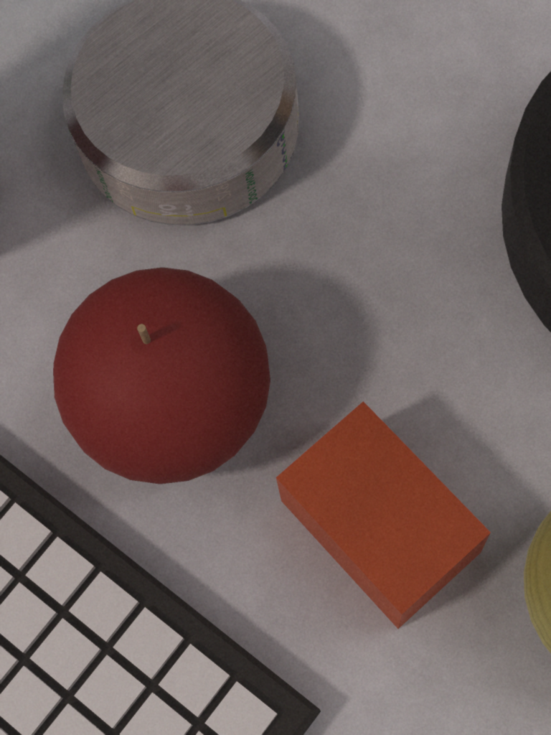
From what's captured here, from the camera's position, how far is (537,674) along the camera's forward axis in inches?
15.81

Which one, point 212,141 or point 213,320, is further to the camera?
point 212,141

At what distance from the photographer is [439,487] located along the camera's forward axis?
392mm

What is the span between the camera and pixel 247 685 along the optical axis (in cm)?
39.2

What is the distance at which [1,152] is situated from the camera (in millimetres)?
479

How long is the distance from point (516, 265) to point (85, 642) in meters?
0.20

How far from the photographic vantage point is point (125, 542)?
42.4 centimetres

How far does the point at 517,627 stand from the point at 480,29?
0.23 meters

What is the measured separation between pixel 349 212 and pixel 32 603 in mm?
181

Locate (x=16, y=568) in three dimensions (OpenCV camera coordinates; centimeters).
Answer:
(-8.5, 6.6, 40.9)

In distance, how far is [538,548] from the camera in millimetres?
371

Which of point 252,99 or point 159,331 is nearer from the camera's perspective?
point 159,331

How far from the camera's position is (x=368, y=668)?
15.96 inches

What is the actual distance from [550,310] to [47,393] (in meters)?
0.18

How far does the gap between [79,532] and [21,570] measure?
0.074ft

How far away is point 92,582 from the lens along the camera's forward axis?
0.40 m

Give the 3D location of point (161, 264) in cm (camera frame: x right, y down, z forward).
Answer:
(-4.2, -3.8, 45.9)

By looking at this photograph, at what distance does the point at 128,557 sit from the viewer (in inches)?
16.15

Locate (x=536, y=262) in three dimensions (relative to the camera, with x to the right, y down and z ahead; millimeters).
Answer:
(88, -35, 416)

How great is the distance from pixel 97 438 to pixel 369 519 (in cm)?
8.9
